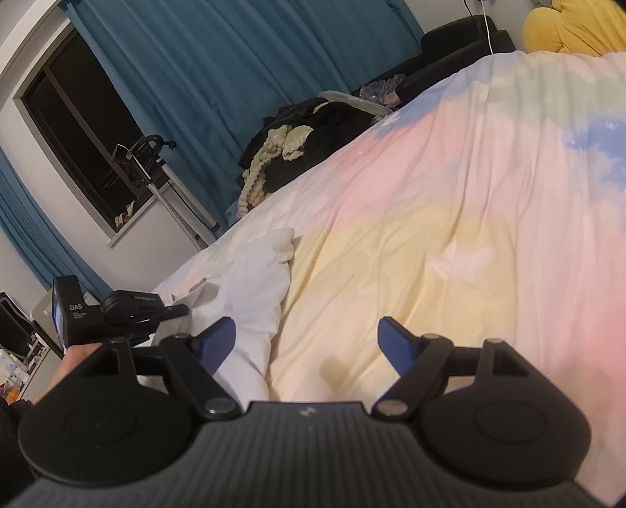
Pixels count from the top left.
- measured depth of pixel (543, 132): 9.6in
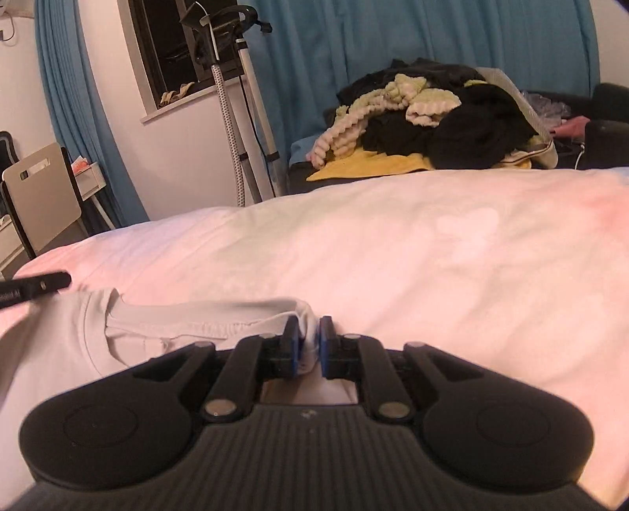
- measured depth of pixel (534, 290): 5.3in
